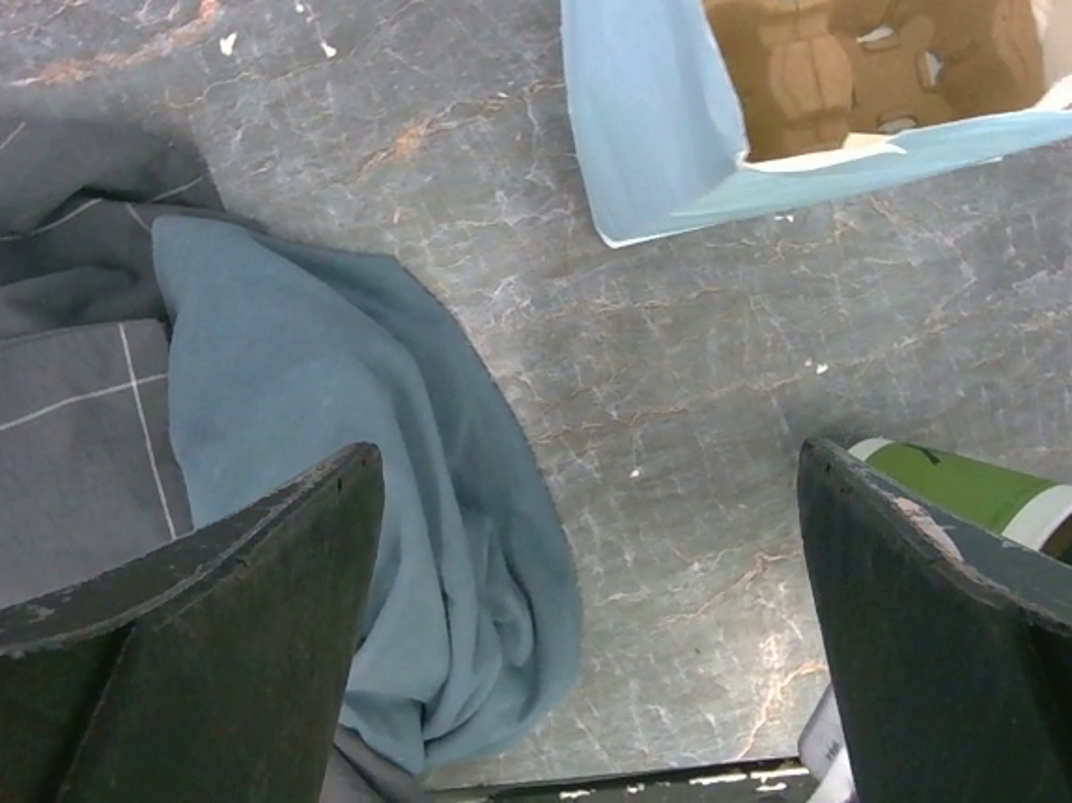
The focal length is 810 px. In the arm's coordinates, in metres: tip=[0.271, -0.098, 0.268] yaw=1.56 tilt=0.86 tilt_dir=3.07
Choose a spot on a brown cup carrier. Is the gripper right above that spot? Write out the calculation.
Brown cup carrier: pixel (876, 38)
Going straight down, the gripper lands at: (553, 380)
Gap right in the picture ≈ 0.165 m
Gap up in the picture ≈ 0.173 m
Picture right, in the arm's axes = (cos(yaw), sin(yaw)) = (cos(1.56), sin(1.56)) = (0.011, 1.000)
Picture up, in the arm's axes = (-sin(yaw), cos(yaw)) = (-1.000, 0.011)
Move = gap right × picture right + gap up × picture up = 0.165 × (0.011, 1.000) + 0.173 × (-1.000, 0.011) = (-0.171, 0.167) m
Target = tip + move = (0.271, -0.098) + (-0.171, 0.167) = (0.100, 0.069) m
Length of the move = √((-0.171)² + 0.167²) = 0.239 m
Lined up (within 0.02 m)? 0.239 ≥ 0.02, so no
